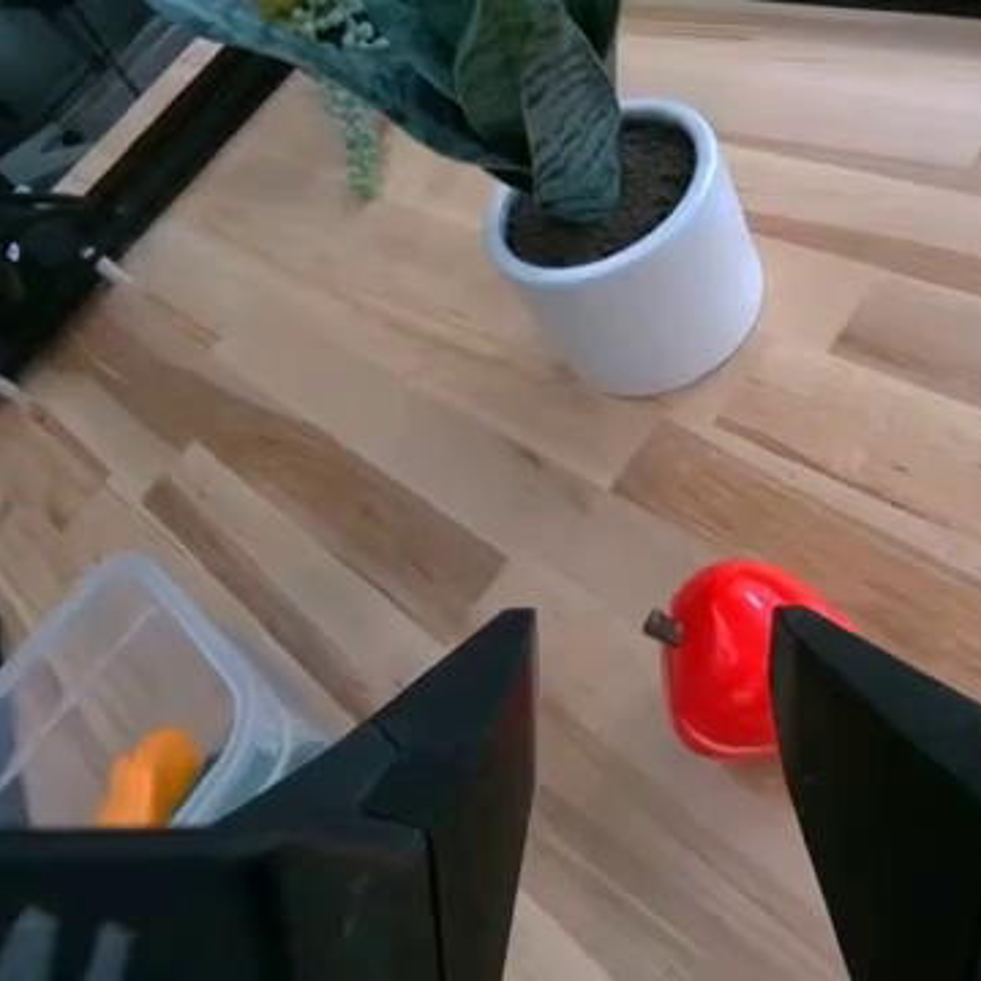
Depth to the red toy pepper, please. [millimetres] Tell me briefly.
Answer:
Approximately 250 mm.
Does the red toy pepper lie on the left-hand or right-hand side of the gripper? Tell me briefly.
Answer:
The answer is right.
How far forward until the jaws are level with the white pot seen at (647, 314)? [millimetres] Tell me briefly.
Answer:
Still 234 mm.
